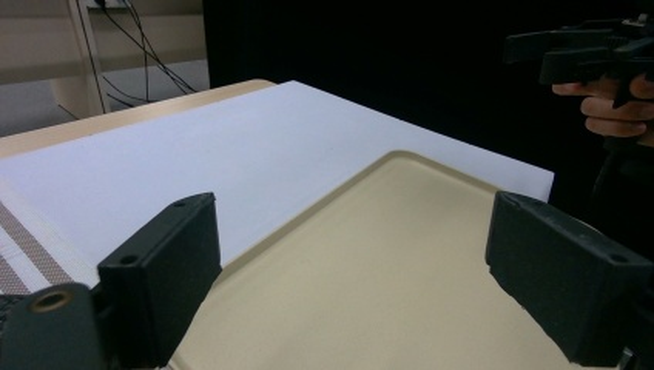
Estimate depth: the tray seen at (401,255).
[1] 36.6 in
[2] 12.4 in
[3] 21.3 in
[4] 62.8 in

2

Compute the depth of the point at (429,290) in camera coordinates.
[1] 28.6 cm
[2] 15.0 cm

1

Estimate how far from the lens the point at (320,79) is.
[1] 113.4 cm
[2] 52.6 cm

1

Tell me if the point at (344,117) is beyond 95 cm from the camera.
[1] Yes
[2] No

2

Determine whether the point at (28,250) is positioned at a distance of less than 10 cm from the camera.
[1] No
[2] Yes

1

